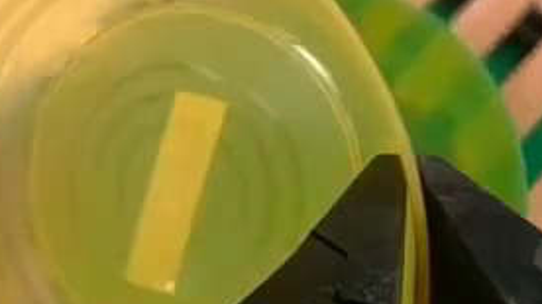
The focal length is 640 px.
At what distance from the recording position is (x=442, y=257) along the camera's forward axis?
3.41 inches

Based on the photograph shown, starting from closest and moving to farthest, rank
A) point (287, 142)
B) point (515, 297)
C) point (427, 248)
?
1. point (515, 297)
2. point (427, 248)
3. point (287, 142)

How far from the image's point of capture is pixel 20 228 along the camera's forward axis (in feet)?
0.506

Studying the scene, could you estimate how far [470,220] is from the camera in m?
0.081

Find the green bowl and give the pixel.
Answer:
[446, 73]

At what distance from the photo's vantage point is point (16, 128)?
0.152 metres

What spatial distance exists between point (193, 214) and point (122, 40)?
0.132 ft

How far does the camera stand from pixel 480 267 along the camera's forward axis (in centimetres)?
7.1

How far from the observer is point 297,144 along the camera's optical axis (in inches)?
5.29

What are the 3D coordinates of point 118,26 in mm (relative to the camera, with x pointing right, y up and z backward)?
(-32, 27, -141)

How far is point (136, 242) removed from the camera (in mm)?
149

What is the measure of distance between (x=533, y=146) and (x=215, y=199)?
0.102m

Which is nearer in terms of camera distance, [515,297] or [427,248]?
[515,297]

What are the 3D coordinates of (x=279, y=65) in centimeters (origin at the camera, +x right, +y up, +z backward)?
(0.2, 1.8, -13.1)

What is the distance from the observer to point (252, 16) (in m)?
0.131

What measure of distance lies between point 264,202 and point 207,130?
0.020m

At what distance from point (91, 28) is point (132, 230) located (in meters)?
0.045
